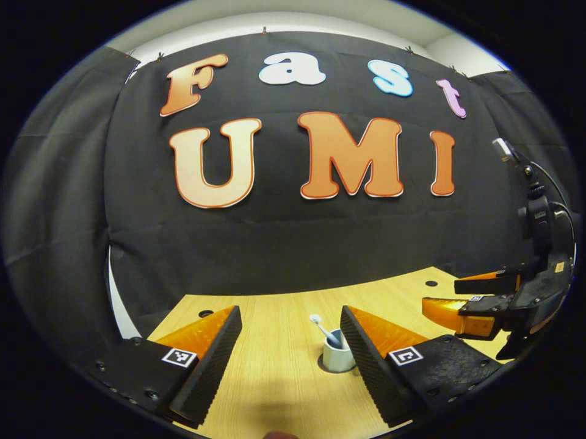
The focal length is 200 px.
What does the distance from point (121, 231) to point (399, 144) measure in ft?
3.89

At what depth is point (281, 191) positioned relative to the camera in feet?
2.05

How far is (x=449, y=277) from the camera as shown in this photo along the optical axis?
0.65 meters

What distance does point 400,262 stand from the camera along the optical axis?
738mm

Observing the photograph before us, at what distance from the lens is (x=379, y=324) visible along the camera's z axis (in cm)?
10.4

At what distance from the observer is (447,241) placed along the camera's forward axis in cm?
74.5

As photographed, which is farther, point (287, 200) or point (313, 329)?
point (287, 200)

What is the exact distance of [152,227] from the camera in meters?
0.61

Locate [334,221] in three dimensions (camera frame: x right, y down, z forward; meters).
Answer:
(0.143, 0.008, 0.664)

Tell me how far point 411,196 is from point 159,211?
37.81 inches

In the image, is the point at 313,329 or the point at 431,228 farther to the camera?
the point at 431,228

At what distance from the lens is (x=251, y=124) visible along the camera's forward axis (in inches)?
22.22

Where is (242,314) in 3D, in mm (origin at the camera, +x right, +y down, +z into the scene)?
(-169, 364, 573)

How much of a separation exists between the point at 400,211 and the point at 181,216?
2.677 ft

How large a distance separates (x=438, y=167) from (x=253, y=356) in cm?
98.9

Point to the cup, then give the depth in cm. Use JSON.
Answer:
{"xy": [334, 359], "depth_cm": 29.2}

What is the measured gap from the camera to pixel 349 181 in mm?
623

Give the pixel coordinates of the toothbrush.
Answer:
(317, 321)
